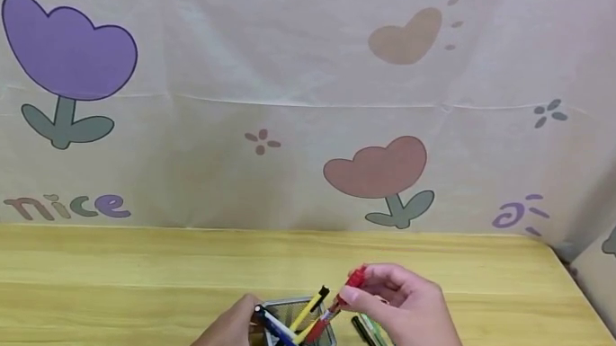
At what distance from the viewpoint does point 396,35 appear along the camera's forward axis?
1.591 ft

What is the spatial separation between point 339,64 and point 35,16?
0.335 metres

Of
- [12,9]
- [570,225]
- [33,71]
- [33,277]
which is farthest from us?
[570,225]

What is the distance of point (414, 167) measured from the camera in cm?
65.1

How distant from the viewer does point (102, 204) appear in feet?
2.133

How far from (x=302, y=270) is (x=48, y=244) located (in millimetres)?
428

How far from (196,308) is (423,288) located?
0.336 m

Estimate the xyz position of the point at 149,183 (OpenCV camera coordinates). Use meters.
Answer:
(-0.243, 0.018, 0.618)

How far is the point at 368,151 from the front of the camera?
61.4 cm

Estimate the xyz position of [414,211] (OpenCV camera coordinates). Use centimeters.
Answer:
(17.6, 7.4, 72.9)

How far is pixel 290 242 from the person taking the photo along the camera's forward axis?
725 mm

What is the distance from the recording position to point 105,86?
482mm

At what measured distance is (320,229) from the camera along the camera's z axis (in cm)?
75.6

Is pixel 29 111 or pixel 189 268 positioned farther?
pixel 189 268

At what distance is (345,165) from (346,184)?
43mm

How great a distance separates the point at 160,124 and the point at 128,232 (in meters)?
0.265

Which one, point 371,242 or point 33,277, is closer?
point 33,277

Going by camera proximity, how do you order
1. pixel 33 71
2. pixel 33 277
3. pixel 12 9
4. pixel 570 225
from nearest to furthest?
1. pixel 12 9
2. pixel 33 71
3. pixel 33 277
4. pixel 570 225

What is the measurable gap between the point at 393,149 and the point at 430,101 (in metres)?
0.089

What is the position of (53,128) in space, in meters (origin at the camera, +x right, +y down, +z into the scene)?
(-0.339, -0.067, 0.522)

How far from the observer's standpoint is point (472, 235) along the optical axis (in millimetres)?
787

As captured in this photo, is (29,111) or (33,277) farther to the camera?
(33,277)

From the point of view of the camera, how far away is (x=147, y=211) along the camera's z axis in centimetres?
67.6
